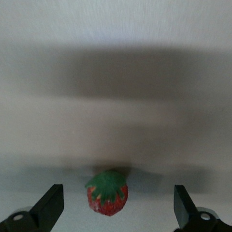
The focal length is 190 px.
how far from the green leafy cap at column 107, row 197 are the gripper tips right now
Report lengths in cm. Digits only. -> 2.9
